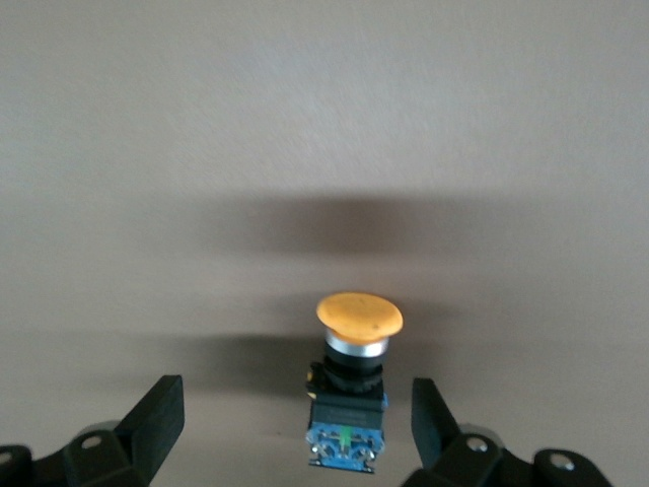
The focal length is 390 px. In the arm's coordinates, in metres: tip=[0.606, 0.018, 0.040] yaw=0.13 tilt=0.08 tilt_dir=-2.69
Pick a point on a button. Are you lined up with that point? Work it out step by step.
Button: at (352, 390)
Where the gripper would land: (312, 347)
Gap right in the picture ≈ 0.021 m
Gap up in the picture ≈ -0.010 m
Picture right, in the arm's axes = (cos(yaw), sin(yaw)) = (cos(0.13), sin(0.13)) = (0.992, 0.130)
Picture up, in the arm's axes = (-sin(yaw), cos(yaw)) = (-0.130, 0.992)
Move = gap right × picture right + gap up × picture up = 0.021 × (0.992, 0.130) + (-0.010) × (-0.130, 0.992) = (0.022, -0.007) m
Target = tip + move = (0.606, 0.018) + (0.022, -0.007) = (0.628, 0.011) m
Length of the move = √(0.022² + (-0.007)²) = 0.023 m
Lined up (within 0.02 m)? 0.023 ≥ 0.02, so no
